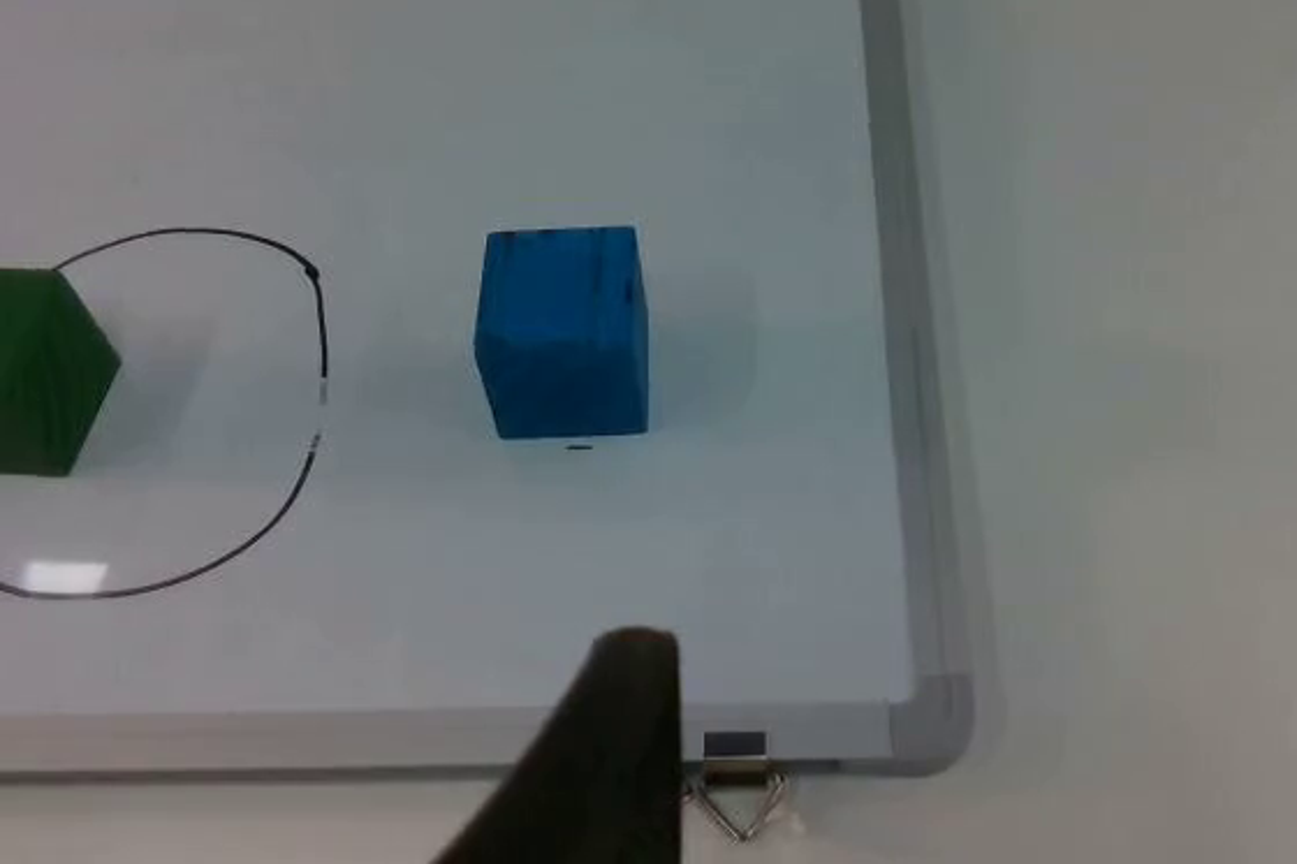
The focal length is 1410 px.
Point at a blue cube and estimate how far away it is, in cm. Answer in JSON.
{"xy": [561, 334], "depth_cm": 42.4}
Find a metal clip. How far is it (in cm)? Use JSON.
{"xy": [737, 807], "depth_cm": 38.7}
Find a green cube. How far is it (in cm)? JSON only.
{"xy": [47, 374], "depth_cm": 44.9}
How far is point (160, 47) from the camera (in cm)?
60.9
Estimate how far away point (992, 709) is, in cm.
40.1
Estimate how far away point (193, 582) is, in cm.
43.8
